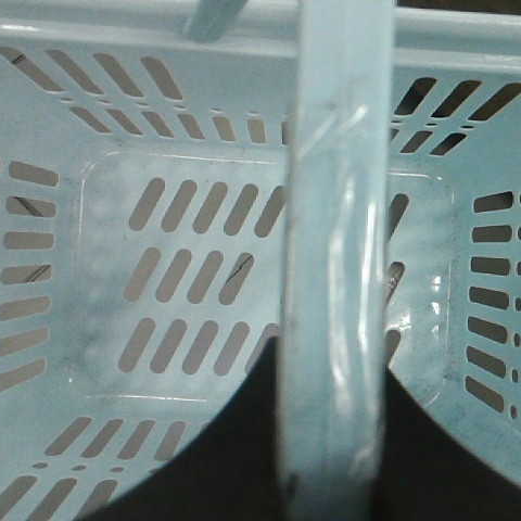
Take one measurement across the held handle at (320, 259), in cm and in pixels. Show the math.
Real size ≈ 1.5 cm
Edge pixels: (285, 258), (385, 261)
Size in the image = √((385 - 285)² + (261 - 258)²) = 100 px
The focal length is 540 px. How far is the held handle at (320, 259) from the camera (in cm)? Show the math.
Distance from the camera = focal length · real size / size in the image = 540 · 1.5 / 100 = 8.1 cm
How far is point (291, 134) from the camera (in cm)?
7.8
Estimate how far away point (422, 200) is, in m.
0.314
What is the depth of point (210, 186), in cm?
31.0
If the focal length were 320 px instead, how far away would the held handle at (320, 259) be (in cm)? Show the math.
Distance from the camera = focal length · real size / size in the image = 320 · 1.5 / 100 = 4.8 cm
